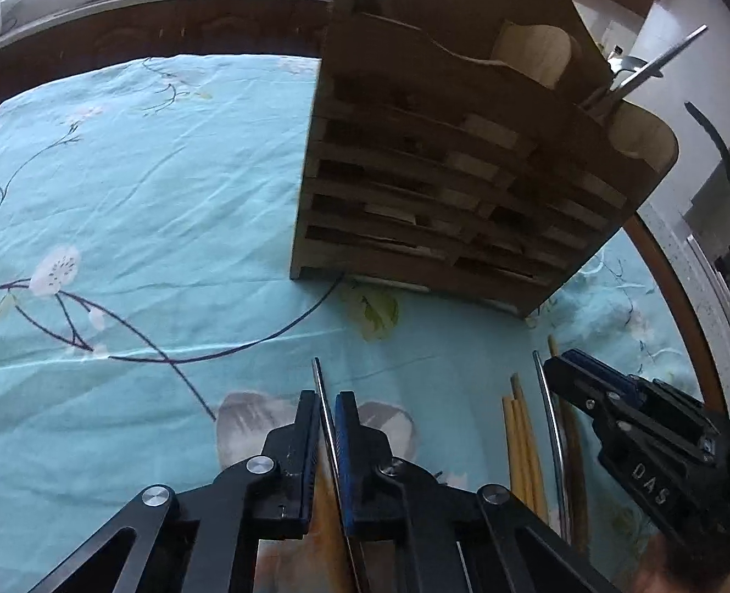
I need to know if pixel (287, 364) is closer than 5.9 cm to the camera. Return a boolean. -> False
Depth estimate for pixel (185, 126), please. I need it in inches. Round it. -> 8 in
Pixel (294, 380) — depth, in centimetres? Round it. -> 13 cm
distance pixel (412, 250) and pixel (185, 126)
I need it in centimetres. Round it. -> 19 cm
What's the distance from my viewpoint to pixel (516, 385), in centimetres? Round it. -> 15 cm
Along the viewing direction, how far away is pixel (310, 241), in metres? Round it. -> 0.14 m
